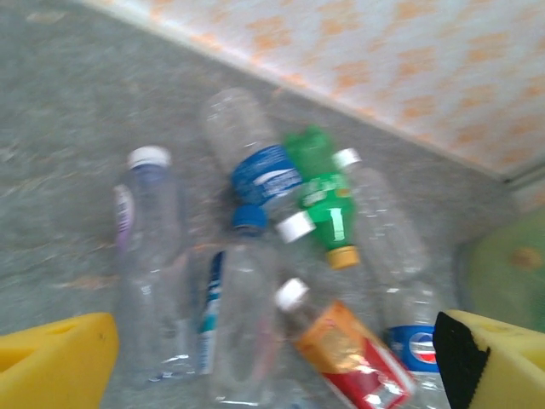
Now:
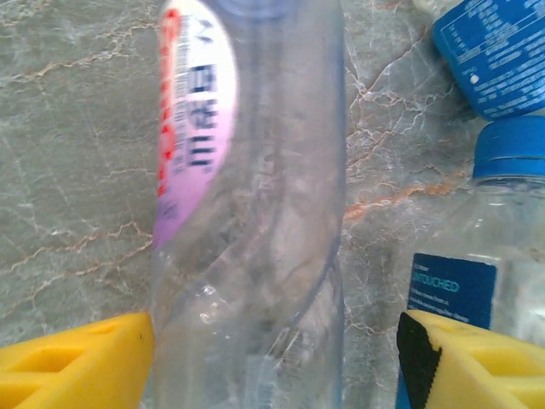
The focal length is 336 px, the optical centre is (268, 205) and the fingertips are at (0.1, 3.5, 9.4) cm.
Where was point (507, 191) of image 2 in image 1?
[245, 231]
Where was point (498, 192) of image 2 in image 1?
[243, 231]
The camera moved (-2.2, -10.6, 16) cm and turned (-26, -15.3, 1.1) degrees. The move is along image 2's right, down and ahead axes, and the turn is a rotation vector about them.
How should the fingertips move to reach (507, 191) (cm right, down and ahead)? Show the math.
Match in image 1: (245, 231)
Lens distortion: small
Without the rotation = (245, 231) rotated by (26, 15.3, -1.1) degrees = (338, 70)
Disparity in x = 338 − 507 = -169 px
Pixels from centre = 338 − 268 = 70 px
Depth = (focal length × move right − pixels from centre × move ahead) ÷ disparity = (336 × (-2.2) − 70 × 16) ÷ (-169) = (-739.2 − 1120) ÷ (-169) = -1859.2 ÷ (-169) = 11.0 cm
Right of the camera = (x − centre x) × depth ÷ focal length = (507 − 268) × 11.0 ÷ 336 = 7.8 cm
Down from the camera = (y − centre y) × depth ÷ focal length = (191 − 205) × 11.0 ÷ 336 = -0.5 cm
Offset = (right, down, depth) − fingertips = (7.8, -0.5, 11.0) − (0.1, 3.5, 9.4) = (7.7, -4.0, 1.6) cm
Is that point where the fingertips would close? no
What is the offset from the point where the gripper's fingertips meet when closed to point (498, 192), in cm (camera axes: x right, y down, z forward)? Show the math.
Match in image 1: (243, 231)
Lens distortion: small
Without the rotation = (243, 231) rotated by (26, 15.3, -1.1) degrees = (336, 70)
Disparity in x = 336 − 498 = -162 px
Pixels from centre = 336 − 268 = 68 px
Depth = (focal length × move right − pixels from centre × move ahead) ÷ disparity = (336 × (-2.2) − 68 × 16) ÷ (-162) = (-739.2 − 1088) ÷ (-162) = -1827.2 ÷ (-162) = 11.3 cm
Right of the camera = (x − centre x) × depth ÷ focal length = (498 − 268) × 11.3 ÷ 336 = 7.7 cm
Down from the camera = (y − centre y) × depth ÷ focal length = (192 − 205) × 11.3 ÷ 336 = -0.4 cm
Offset = (right, down, depth) − fingertips = (7.7, -0.4, 11.3) − (0.1, 3.5, 9.4) = (7.6, -3.9, 1.9) cm
Is that point where the fingertips would close? no
